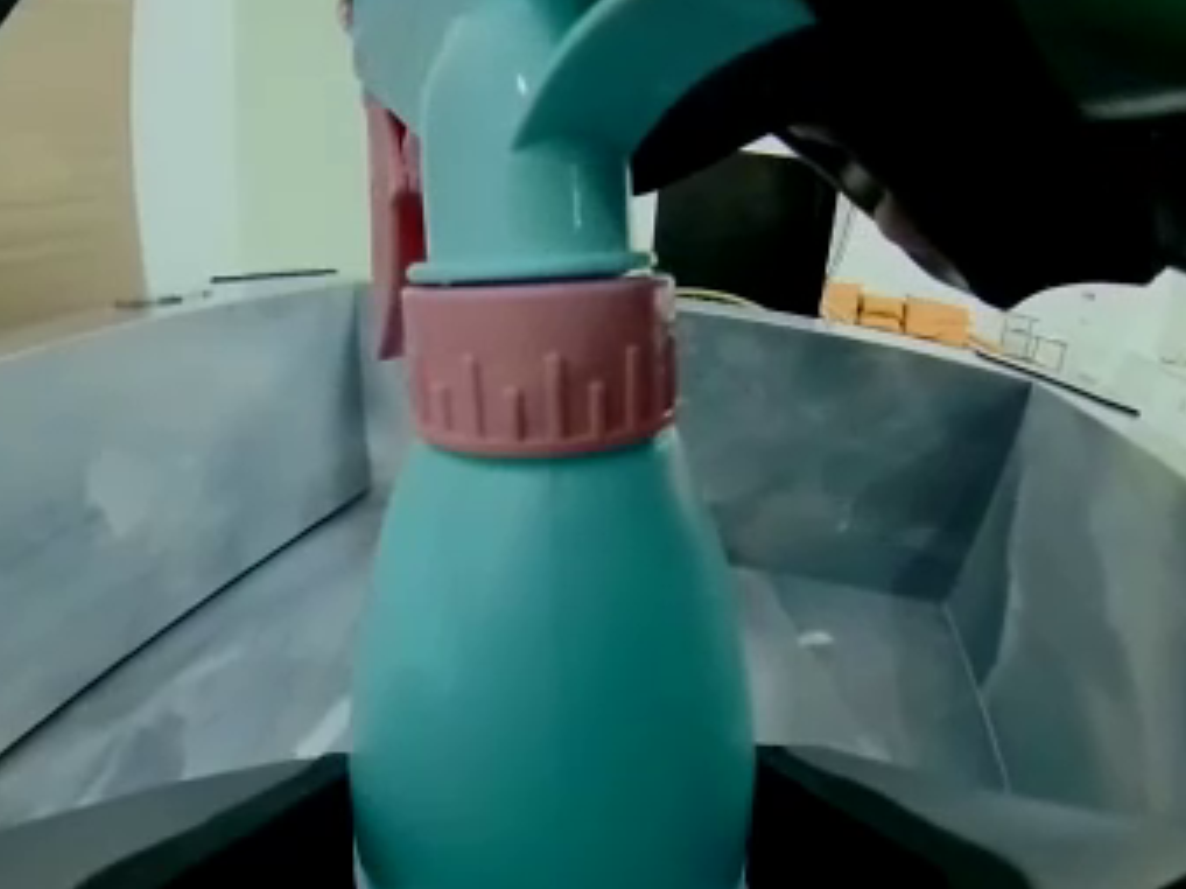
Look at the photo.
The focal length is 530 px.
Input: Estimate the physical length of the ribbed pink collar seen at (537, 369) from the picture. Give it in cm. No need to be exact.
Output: 3
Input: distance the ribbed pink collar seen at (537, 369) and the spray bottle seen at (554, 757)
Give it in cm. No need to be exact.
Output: 4
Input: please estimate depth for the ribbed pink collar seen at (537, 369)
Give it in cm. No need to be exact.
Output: 5
